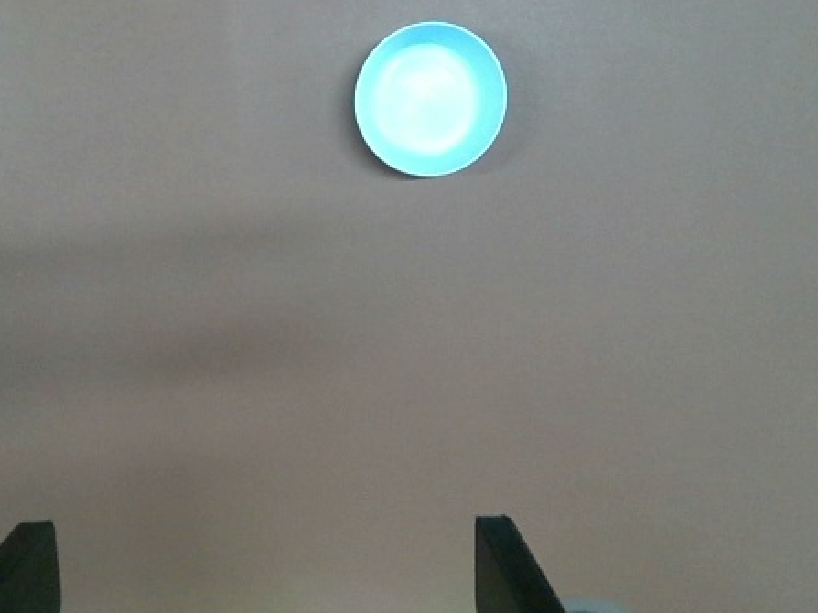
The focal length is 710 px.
**Planning a pinch grasp: is the light blue bowl narrower than the 17 cm finger gap?
A) Yes
B) No**
A)

**Checking: how far is the light blue bowl from my camera right now?
A) 166.5 cm
B) 59.9 cm
C) 99.8 cm
D) 277.6 cm**
B)

